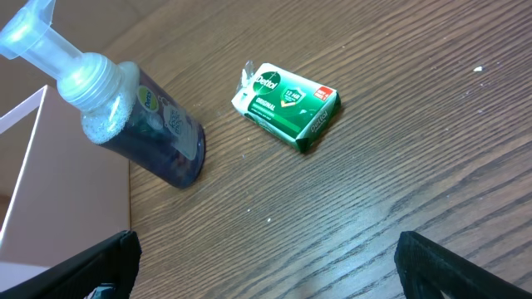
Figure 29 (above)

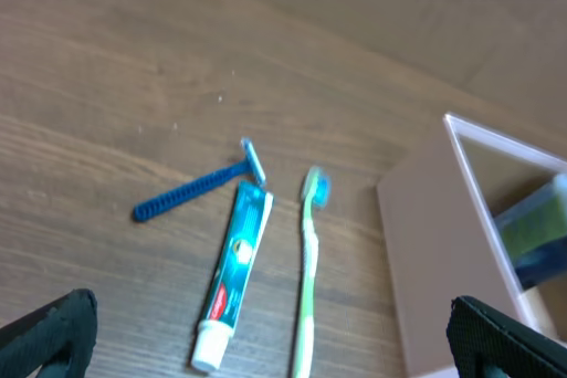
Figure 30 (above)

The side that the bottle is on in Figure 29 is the left.
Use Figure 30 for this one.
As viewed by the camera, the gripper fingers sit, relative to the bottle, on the left.
